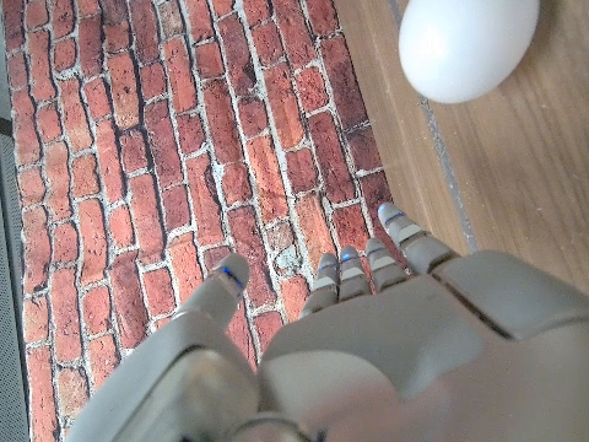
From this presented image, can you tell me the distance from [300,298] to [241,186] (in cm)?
24.3

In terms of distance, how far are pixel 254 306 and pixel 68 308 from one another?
1.281 ft

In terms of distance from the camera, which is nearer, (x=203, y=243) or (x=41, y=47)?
(x=203, y=243)

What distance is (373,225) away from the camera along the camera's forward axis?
506 millimetres

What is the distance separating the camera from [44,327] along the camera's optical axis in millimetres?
597

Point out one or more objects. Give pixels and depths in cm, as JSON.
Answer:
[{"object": "bulb", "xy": [465, 46], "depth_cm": 11.2}]

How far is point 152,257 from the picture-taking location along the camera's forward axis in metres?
0.589

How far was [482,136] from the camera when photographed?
0.181 m

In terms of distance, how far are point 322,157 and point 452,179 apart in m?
0.329

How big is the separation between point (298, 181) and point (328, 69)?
223 mm

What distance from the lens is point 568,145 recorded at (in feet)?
0.388

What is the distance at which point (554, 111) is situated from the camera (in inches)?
4.80

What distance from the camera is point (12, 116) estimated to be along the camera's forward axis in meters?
0.723

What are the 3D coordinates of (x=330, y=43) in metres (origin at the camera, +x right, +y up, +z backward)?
(0.077, 0.338, -0.571)

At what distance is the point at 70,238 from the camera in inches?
25.17

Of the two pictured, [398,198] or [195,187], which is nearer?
[398,198]

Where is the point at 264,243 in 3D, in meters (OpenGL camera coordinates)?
(-0.058, -0.042, -0.549)

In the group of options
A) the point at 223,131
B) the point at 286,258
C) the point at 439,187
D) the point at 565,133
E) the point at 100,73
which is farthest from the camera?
the point at 100,73
